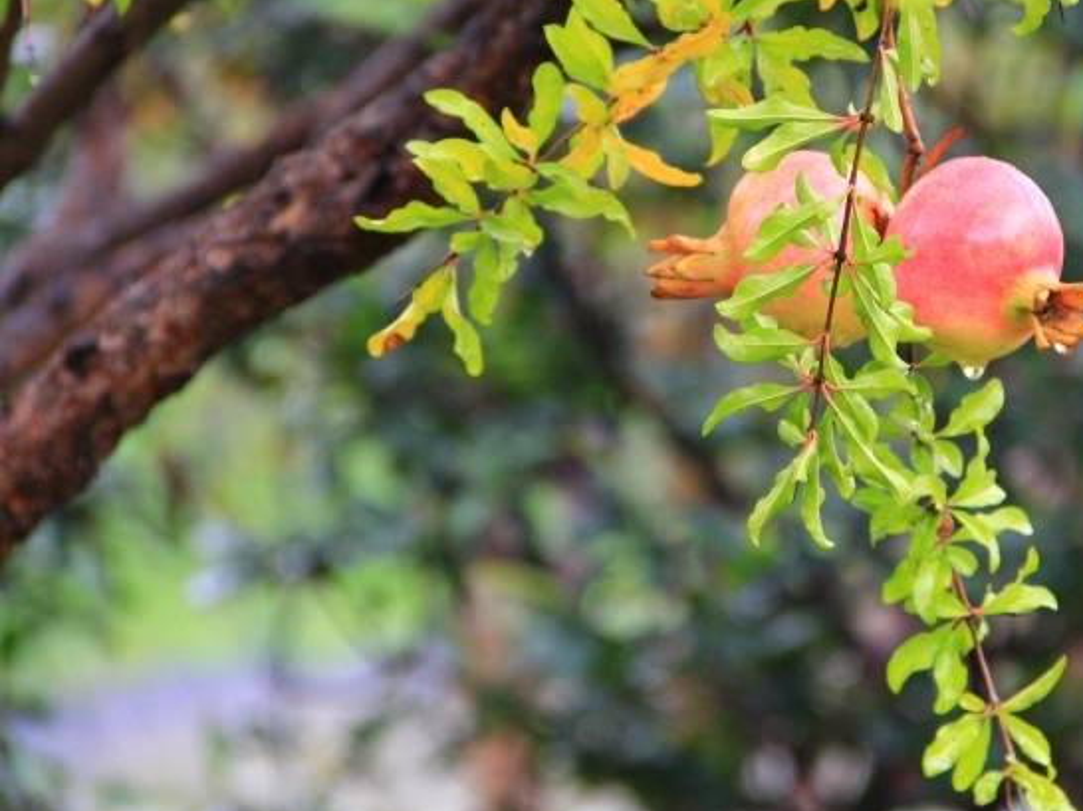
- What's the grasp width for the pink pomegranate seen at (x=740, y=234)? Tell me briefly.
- My estimate is 0.2 ft.
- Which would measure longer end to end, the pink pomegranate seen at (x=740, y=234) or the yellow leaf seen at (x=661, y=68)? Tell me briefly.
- The pink pomegranate, I'd say.
